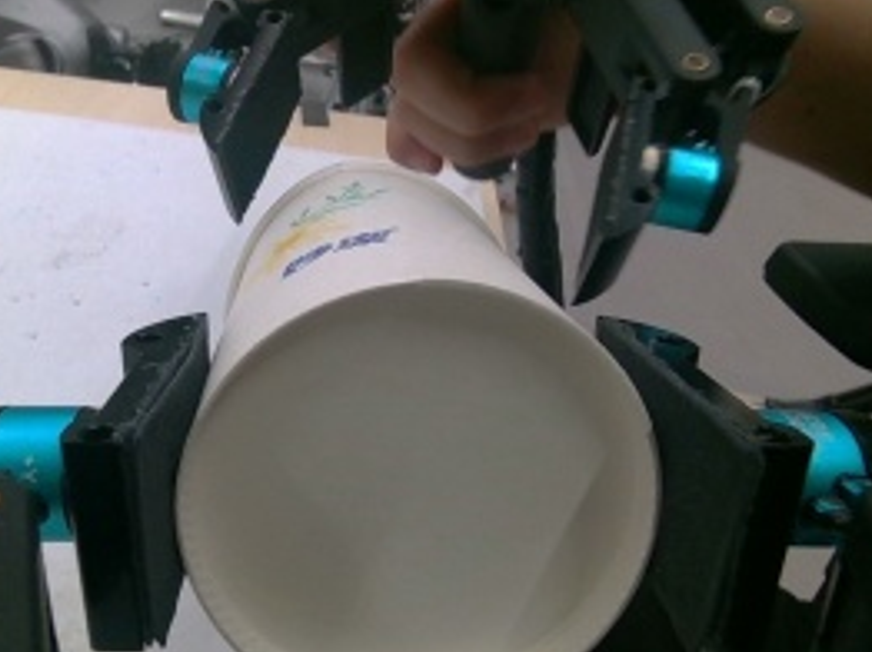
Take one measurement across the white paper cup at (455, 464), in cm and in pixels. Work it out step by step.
Real span ≈ 5.2 cm
Endpoints: (209, 393), (653, 522)
Span in pixels = √((653 - 209)² + (522 - 393)²) = 462 px
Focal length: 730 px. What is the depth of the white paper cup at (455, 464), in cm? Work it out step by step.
Depth = focal length · real span / span in pixels = 730 · 5.2 / 462 = 8.2 cm
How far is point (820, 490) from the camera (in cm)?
7.6
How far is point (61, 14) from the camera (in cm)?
176.3
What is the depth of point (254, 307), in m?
0.090
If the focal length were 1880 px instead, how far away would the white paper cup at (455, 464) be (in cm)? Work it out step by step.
Depth = focal length · real span / span in pixels = 1880 · 5.2 / 462 = 21.2 cm
